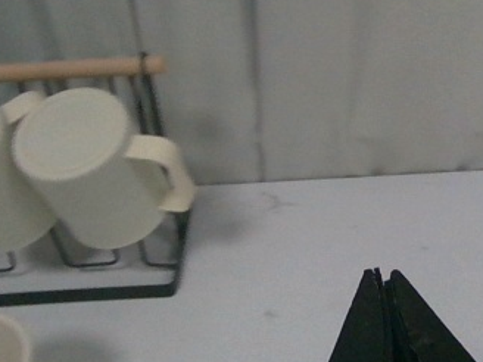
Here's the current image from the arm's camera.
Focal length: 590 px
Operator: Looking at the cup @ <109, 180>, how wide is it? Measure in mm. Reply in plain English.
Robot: About 77 millimeters across.
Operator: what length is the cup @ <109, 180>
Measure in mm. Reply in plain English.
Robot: I'd say 116 millimeters.
